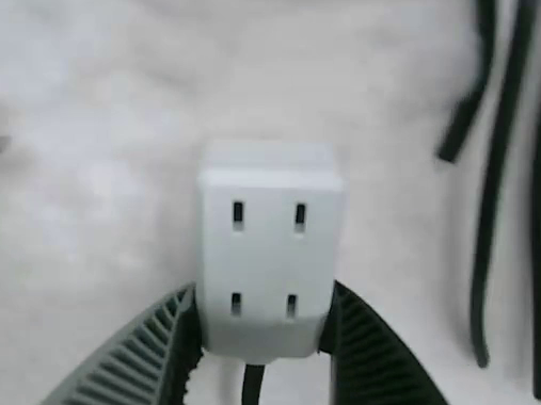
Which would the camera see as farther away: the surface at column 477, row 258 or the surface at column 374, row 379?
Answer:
The surface at column 477, row 258.
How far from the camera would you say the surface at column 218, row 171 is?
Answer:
About 9.6 centimeters.
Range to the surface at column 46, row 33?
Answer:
About 9.5 centimeters.
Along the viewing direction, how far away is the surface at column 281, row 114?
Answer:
About 10.5 centimeters.
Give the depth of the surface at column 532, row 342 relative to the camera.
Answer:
About 13.9 centimeters.
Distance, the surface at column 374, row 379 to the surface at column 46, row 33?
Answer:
About 9.3 centimeters.
